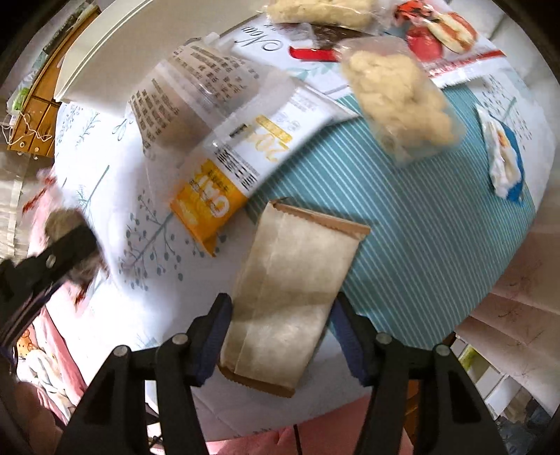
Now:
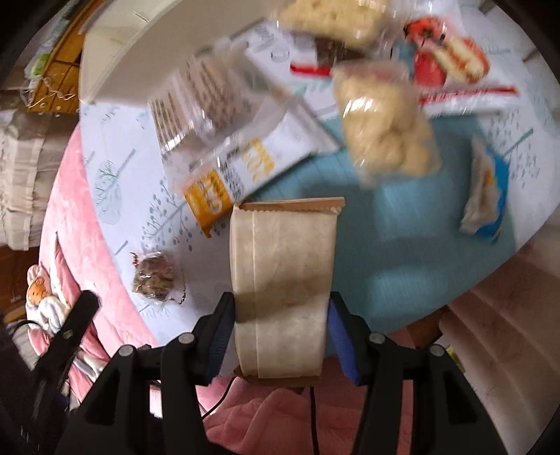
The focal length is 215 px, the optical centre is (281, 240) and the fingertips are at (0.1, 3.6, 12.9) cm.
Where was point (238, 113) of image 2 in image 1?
[243, 82]
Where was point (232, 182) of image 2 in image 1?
[238, 170]
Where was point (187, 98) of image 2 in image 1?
[177, 76]
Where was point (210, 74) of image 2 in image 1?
[205, 51]
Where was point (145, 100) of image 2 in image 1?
[124, 103]
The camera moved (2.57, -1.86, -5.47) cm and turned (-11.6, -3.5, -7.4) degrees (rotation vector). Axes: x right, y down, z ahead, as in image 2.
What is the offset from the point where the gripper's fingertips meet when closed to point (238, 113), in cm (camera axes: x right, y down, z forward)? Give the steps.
In image 1: (243, 82)
Lens distortion: too large to triangulate
Estimated depth ≈ 13.3 cm
Right of the camera ≈ -3.1 cm
Down from the camera ≈ -9.2 cm
Offset = (right, down, depth) - fingertips = (-3.1, -9.2, 13.3) - (0.1, 3.6, 12.9) = (-3.2, -12.8, 0.4) cm
Would the fingertips close on that exact spot? no
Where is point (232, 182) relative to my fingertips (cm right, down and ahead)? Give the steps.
In image 1: (238, 170)
Lens distortion: small
With the camera's turn undone = (238, 170) rotated by (11.6, 3.5, 7.4) degrees = (261, 114)
Disparity in y = 114 - 182 = -68 px
Pixels from centre = 114 - 240 = -126 px
Depth = (focal length * move down - pixels from centre * move ahead) / disparity = (215 * (-1.86) - (-126) * (-5.47)) / (-68) = (-399.9 - 689.22) / (-68) = -1089.12 / (-68) = 16.0 cm
Right of the camera ≈ -3.8 cm
Down from the camera ≈ -4.5 cm
Offset = (right, down, depth) - fingertips = (-3.8, -4.5, 16.0) - (0.1, 3.6, 12.9) = (-3.9, -8.1, 3.1) cm
Would the fingertips close on that exact spot? no
